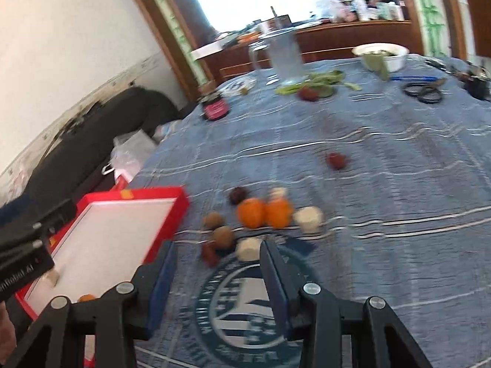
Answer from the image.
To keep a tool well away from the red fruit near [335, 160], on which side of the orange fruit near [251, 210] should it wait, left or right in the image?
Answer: left
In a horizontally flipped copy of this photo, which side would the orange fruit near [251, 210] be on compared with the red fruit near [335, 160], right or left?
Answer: right
